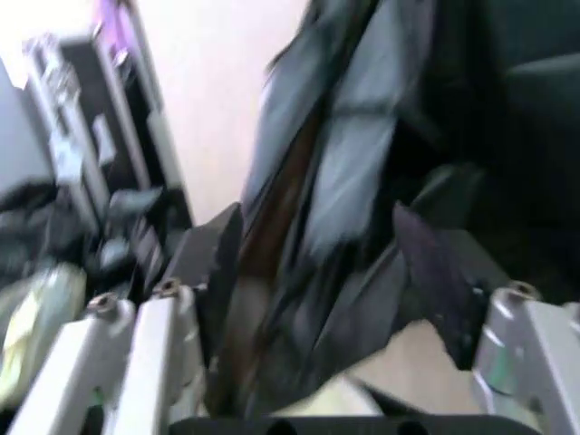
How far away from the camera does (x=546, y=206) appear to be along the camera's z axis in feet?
0.91

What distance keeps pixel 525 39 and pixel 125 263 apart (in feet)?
2.84

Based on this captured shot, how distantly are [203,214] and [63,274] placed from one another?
35.1cm

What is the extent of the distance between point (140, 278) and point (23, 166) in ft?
3.20

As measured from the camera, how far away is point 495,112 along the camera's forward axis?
0.28 m

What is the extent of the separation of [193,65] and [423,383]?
0.60m

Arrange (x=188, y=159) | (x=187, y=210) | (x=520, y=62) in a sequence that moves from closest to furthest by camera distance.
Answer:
(x=520, y=62) → (x=188, y=159) → (x=187, y=210)

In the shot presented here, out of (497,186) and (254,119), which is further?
(254,119)

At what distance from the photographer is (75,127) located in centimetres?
93.8

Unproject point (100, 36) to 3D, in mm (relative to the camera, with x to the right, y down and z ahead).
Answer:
(-607, -447, 952)

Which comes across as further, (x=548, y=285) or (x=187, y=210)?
(x=187, y=210)

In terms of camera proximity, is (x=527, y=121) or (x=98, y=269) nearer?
(x=527, y=121)

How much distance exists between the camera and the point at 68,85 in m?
0.91

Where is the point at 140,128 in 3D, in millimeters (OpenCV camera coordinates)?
(-561, -263, 1131)

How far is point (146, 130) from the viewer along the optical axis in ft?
3.75

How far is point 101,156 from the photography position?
1002 millimetres

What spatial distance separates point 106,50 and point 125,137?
0.22 m

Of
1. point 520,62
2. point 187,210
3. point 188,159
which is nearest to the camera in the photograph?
point 520,62

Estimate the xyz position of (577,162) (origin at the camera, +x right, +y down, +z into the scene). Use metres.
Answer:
(0.256, -0.037, 0.255)

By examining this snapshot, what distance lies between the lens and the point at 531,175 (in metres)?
0.28

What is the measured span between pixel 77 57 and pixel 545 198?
3.829 ft

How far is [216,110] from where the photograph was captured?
587 millimetres

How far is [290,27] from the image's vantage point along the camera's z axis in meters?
0.42
